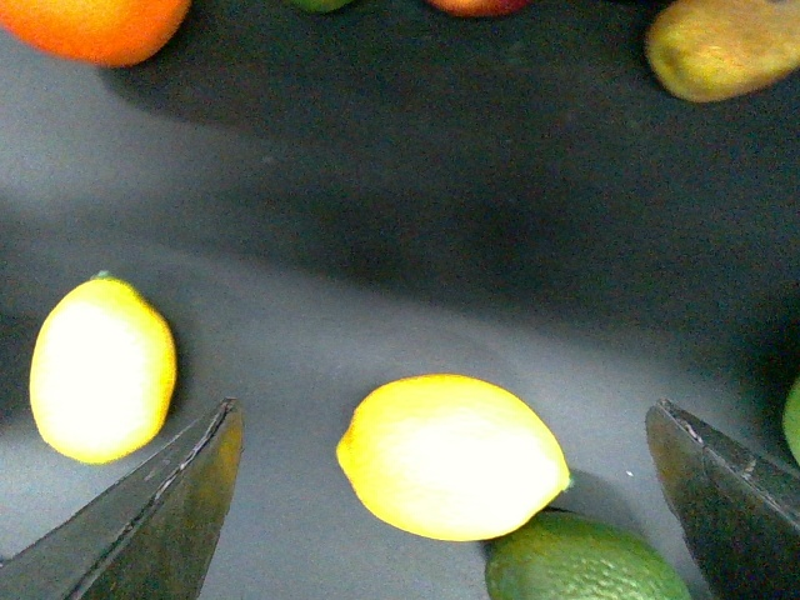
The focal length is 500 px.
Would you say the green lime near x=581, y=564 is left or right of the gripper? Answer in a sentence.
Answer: To center on the green lime near x=581, y=564, the arm must translate right.
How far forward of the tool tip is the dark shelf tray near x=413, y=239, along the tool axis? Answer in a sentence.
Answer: Along where the gripper points, the separation between its tips and the dark shelf tray near x=413, y=239 is 15.5 cm.
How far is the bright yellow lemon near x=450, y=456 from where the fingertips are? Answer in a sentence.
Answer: The gap between the jaw tips and the bright yellow lemon near x=450, y=456 is about 9.3 cm.
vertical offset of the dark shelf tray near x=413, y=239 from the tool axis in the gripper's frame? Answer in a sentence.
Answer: The up/down move of the end effector in its own frame that lines it up with the dark shelf tray near x=413, y=239 is 2.6 cm down.
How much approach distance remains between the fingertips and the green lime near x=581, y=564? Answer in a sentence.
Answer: Along the tool axis, the green lime near x=581, y=564 sits beyond the tool tip by 4.0 cm.
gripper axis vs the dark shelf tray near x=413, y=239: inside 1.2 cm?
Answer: nope
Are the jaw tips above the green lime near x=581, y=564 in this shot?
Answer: Yep.
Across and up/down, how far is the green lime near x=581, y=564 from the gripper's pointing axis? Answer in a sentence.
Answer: Aligning the claw with the green lime near x=581, y=564 in the gripper's frame takes 6.3 cm right and 11.3 cm down.
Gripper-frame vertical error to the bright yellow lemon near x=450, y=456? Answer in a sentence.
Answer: The up/down offset of the bright yellow lemon near x=450, y=456 from the tool axis, in the end effector's frame, is 7.2 cm down.
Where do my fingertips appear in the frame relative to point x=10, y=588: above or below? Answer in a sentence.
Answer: In the frame, the fingertips are above point x=10, y=588.
